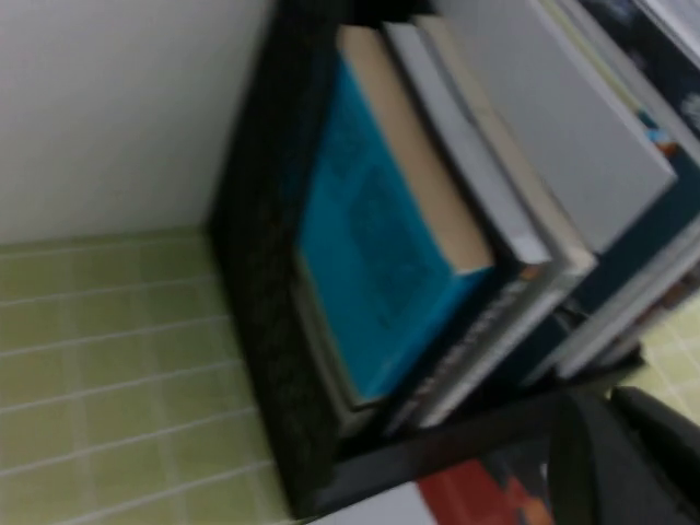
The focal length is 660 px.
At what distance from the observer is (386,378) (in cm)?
35.7

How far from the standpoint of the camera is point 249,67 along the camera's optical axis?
48.8 cm

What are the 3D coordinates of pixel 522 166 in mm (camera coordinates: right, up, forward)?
(75, 45, 295)

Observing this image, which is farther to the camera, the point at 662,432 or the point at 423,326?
the point at 423,326

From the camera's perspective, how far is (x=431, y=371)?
350mm

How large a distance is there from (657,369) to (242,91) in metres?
0.465

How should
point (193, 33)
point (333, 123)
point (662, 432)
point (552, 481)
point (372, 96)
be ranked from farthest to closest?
point (193, 33) > point (333, 123) > point (372, 96) > point (552, 481) > point (662, 432)

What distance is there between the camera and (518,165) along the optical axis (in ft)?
0.966

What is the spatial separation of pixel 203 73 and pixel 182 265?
177 mm

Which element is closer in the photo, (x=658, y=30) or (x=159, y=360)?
(x=658, y=30)

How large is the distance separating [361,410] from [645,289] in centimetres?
17.0

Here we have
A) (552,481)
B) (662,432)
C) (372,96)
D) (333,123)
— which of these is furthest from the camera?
(333,123)

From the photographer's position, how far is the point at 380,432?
0.406 metres

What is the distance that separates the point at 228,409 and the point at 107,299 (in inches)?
5.39

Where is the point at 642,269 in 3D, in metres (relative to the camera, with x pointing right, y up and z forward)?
(0.148, 0.000, 0.343)

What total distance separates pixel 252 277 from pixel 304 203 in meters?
0.123

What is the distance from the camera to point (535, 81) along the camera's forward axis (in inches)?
11.80

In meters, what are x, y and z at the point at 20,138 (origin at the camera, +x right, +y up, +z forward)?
(-0.226, 0.089, 0.457)

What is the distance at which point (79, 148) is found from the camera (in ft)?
1.588

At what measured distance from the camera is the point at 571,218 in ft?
0.927

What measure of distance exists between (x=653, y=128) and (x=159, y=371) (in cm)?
37.3

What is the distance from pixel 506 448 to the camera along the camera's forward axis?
536 millimetres

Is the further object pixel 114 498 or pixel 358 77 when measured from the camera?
pixel 114 498
